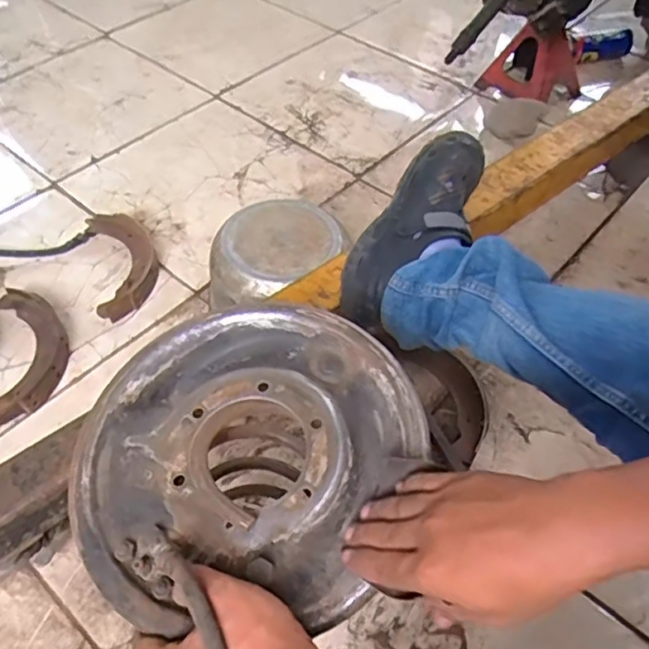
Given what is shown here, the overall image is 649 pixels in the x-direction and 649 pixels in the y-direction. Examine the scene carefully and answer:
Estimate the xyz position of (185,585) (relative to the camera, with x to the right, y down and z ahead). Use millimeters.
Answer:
(-84, 159, 373)

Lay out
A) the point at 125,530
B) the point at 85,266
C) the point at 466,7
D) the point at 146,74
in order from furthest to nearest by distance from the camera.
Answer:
the point at 466,7 > the point at 146,74 > the point at 85,266 > the point at 125,530

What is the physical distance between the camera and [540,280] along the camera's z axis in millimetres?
637

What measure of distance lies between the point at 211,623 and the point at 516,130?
1106 millimetres

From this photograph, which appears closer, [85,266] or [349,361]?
[349,361]

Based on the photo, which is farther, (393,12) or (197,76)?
(393,12)

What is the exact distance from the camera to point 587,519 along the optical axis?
309 mm

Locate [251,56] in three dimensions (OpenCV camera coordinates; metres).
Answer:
(-0.167, -0.609, 1.393)

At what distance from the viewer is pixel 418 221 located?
0.68 m

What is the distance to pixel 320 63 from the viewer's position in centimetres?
136.8

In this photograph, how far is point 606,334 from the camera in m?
0.54

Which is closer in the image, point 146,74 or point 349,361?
point 349,361

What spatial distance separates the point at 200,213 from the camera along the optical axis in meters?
1.07

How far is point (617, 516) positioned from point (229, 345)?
1.106 feet

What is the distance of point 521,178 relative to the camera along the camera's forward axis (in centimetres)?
89.7

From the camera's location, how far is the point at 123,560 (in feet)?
1.43

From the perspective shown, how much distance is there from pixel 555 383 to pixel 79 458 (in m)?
0.41

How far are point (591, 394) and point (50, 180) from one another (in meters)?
0.99

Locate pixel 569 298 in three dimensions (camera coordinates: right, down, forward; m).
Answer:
(0.236, -0.025, 0.590)

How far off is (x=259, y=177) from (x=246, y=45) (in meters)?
0.48

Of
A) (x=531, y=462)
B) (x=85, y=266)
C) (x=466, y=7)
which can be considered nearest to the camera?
(x=531, y=462)

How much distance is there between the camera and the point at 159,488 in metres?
0.47

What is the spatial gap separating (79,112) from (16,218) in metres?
0.30
